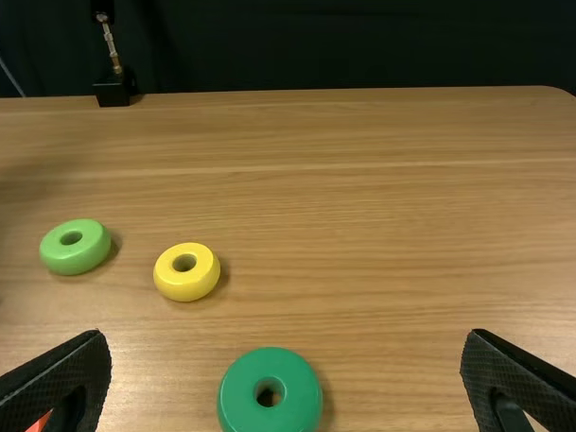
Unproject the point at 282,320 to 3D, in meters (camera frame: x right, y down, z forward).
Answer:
(-0.004, 0.074, 0.258)

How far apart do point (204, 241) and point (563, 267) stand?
0.296 meters

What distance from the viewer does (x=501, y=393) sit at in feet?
0.256

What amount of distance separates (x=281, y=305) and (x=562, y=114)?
508mm

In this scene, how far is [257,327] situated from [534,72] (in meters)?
0.691

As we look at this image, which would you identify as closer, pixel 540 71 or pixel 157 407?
pixel 157 407

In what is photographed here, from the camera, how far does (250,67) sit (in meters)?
0.657

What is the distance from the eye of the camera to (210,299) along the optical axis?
273 mm

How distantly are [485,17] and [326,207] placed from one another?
0.492 metres

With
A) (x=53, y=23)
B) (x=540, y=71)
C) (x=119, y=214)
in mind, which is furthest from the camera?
(x=540, y=71)

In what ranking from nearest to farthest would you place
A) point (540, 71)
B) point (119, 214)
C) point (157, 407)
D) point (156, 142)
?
point (157, 407) < point (119, 214) < point (156, 142) < point (540, 71)

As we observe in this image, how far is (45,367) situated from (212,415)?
0.161m

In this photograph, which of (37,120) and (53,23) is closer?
(37,120)

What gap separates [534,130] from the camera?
479 millimetres

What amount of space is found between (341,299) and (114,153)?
1.083ft

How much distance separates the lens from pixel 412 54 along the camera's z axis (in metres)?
0.637

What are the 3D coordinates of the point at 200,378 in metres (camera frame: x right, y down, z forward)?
(-0.055, 0.101, 0.226)

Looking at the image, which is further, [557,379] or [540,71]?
[540,71]

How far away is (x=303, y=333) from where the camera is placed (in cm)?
25.1

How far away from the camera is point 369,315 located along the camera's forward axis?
0.261 metres

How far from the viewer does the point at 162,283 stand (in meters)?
0.262

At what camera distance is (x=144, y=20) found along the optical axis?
0.612 m

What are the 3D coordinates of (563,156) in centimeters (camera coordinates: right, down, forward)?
(32.2, -7.0, 43.0)
